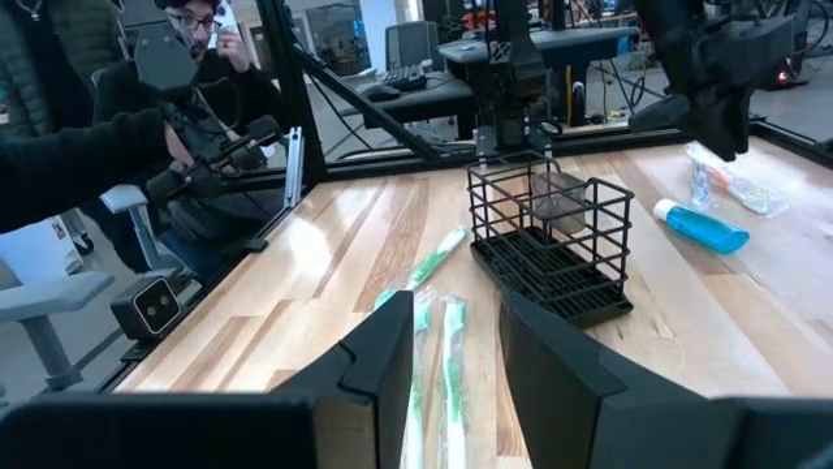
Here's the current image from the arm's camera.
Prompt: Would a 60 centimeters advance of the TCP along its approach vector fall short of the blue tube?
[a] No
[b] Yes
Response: a

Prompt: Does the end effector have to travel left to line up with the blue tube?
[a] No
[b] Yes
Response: a

